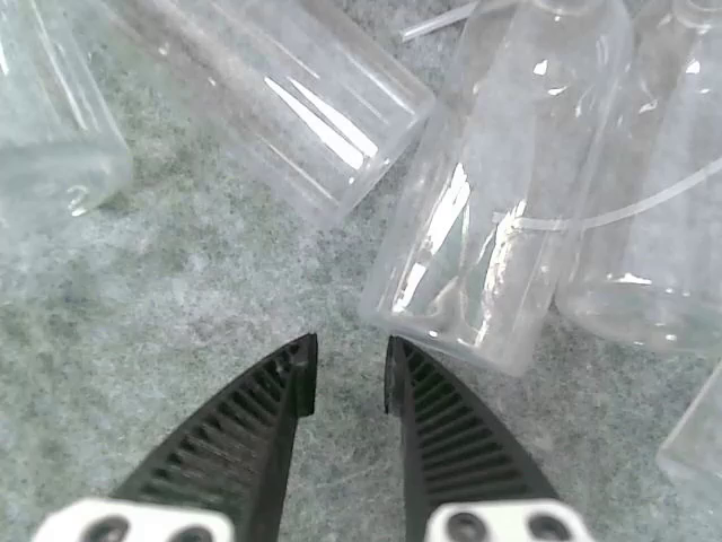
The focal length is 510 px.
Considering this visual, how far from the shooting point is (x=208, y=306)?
136mm

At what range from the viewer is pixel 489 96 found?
0.490 feet

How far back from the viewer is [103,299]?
133mm

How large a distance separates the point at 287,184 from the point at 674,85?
12.1 centimetres

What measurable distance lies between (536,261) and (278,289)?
0.074m

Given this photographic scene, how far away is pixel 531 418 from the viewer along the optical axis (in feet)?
0.473

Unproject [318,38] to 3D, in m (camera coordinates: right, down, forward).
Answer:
(-0.015, -0.065, 0.143)

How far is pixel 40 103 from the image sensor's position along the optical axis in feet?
0.444

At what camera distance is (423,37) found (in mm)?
147

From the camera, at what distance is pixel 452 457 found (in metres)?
0.097

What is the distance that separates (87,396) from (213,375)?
0.032m

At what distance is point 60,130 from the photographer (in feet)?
0.443

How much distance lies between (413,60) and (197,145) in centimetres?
6.5

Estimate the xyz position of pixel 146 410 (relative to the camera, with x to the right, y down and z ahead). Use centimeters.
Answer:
(-5.8, 3.6, 13.3)

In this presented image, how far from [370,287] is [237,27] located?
0.081m

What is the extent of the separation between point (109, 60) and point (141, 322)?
0.234ft

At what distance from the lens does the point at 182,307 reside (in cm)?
13.5

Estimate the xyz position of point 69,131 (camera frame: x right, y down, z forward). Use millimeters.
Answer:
(-80, -37, 135)
